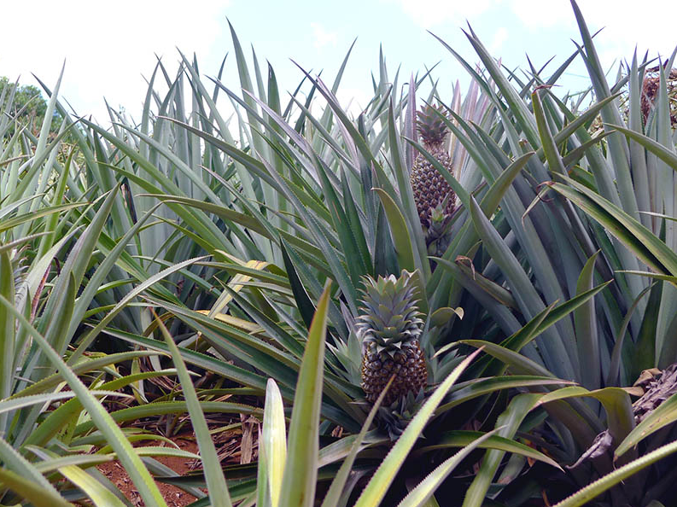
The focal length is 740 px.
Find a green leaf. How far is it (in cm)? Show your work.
Pixel: (398, 231)
Edges: (381, 189), (411, 270)
Size in the image = √((411 − 381)² + (270 − 189)²) = 86 px
Real size ≈ 15.5 cm
Distance = focal length × real size / size in the image = 740 × 15.5 / 86 = 133.4 cm
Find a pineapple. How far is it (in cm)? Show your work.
Pixel: (433, 180)
Edges: (428, 105), (436, 255)
Size in the image = √((436 − 428)² + (255 − 105)²) = 150 px
Real size ≈ 30.4 cm
Distance = focal length × real size / size in the image = 740 × 30.4 / 150 = 150.0 cm
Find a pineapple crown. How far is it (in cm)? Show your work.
Pixel: (390, 312)
Edges: (388, 352), (391, 274)
Size in the image = √((391 − 388)² + (352 − 274)²) = 78 px
Real size ≈ 12.2 cm
Distance = focal length × real size / size in the image = 740 × 12.2 / 78 = 115.7 cm
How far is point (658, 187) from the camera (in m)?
1.349
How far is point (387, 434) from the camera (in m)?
1.220
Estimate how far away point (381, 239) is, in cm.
138.8
